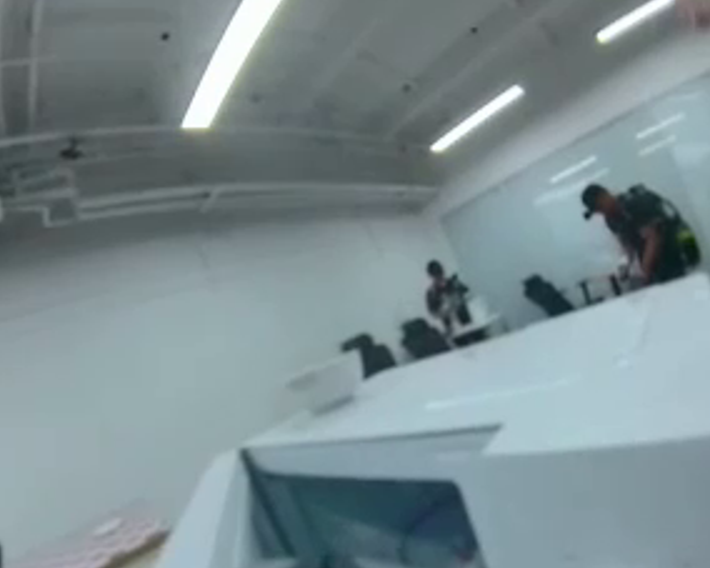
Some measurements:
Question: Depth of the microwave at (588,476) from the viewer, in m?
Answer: 0.11 m

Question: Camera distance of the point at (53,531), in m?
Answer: 1.76 m

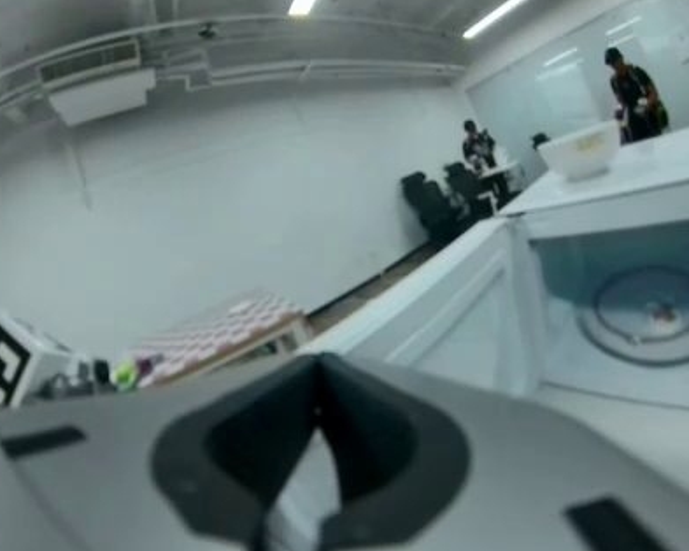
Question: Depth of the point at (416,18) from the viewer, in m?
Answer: 3.28 m

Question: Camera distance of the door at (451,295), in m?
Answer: 0.23 m

